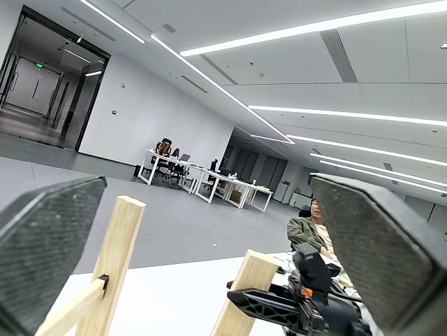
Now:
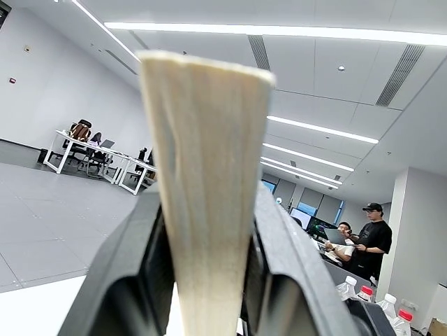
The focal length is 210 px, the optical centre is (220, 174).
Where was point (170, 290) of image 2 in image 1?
on the gripper
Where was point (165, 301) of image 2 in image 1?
on the gripper
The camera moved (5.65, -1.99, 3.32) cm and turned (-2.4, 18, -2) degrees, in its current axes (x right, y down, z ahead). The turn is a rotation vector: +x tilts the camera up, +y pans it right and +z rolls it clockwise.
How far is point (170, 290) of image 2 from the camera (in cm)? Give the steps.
Match in image 1: it moves with the camera, so can't triangulate
Depth by eye ≈ 7.0 cm
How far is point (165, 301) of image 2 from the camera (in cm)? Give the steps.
Match in image 1: it moves with the camera, so can't triangulate
Depth by eye ≈ 6.7 cm
